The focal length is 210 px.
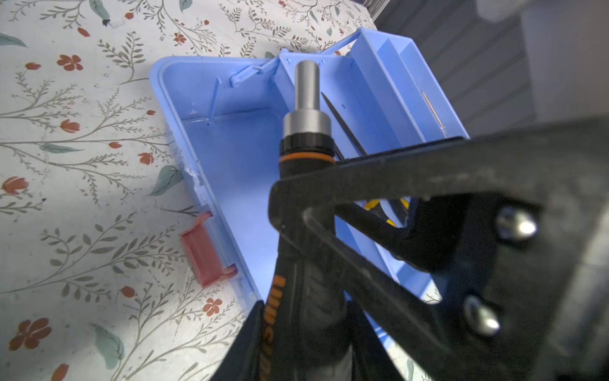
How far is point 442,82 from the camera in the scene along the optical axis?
539 mm

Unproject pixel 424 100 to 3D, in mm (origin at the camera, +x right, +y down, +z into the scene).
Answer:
(131, -92, 235)

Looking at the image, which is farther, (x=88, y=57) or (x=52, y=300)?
(x=88, y=57)

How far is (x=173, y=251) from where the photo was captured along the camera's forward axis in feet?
0.603

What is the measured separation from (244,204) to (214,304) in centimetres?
8.9

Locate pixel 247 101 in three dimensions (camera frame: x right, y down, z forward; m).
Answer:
(-0.067, -0.096, 0.247)

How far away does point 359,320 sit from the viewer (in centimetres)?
8.0

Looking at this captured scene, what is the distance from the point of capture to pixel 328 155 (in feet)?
0.288

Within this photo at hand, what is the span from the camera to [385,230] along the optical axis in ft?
0.380

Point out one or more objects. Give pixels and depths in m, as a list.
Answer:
- bit driver (306, 121): 0.087 m

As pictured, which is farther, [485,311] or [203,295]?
[203,295]

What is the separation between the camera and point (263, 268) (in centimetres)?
21.5

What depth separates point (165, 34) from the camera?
0.246m

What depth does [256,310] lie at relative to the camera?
85mm

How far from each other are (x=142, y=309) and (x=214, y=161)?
0.132 m

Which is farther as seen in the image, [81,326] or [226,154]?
[226,154]

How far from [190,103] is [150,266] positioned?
138 millimetres

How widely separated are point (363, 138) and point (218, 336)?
0.755 feet
